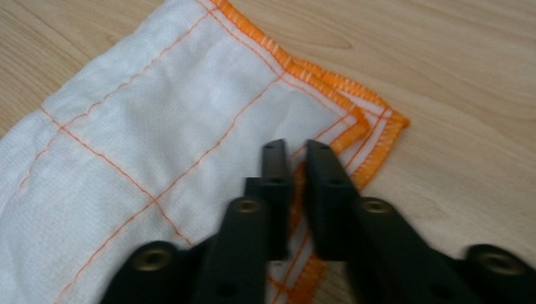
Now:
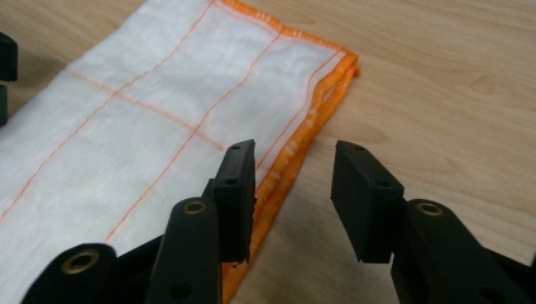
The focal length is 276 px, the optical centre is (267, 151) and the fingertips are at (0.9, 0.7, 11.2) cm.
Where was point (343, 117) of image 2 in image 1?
[388, 181]
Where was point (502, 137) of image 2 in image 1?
out of view
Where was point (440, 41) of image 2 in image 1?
[513, 78]
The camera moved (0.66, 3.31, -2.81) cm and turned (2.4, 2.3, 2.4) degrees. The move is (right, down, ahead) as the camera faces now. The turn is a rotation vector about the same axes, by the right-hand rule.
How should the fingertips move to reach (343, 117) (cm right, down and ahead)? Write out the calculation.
Same point in image 1: (388, 181)
Lens distortion: small
Corrected for the turn = (388, 181) rotated by (-2.4, -2.3, -2.4) degrees = (377, 187)
Parallax in y = 187 − 117 = 70 px
Pixels from centre = 187 − 151 = 36 px
Depth = (focal length × move down − pixels from centre × move ahead) / parallax = (276 × 3.31 − 36 × (-2.81)) / 70 = (913.56 − (-101.16)) / 70 = 1014.72 / 70 = 14.5 cm
Right of the camera = (x − centre x) × depth / focal length = (343 − 267) × 14.5 / 276 = 4.0 cm
Down from the camera = (y − centre y) × depth / focal length = (117 − 151) × 14.5 / 276 = -1.8 cm
From the fingertips = (right, down, depth) − fingertips = (4.0, -1.8, 14.5) − (0.9, 0.7, 11.2) = (3.1, -2.5, 3.3) cm
Between the fingers? no
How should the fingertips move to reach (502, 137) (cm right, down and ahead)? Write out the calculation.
Same point in image 1: out of view, so can't triangulate
Depth by eye ≈ 13.6 cm
Right of the camera = (x − centre x) × depth / focal length = (502 − 267) × 13.6 / 276 = 11.6 cm
Down from the camera = (y − centre y) × depth / focal length = (137 − 151) × 13.6 / 276 = -0.7 cm
From the fingertips = (right, down, depth) − fingertips = (11.6, -0.7, 13.6) − (0.9, 0.7, 11.2) = (10.7, -1.4, 2.4) cm
Between the fingers? no
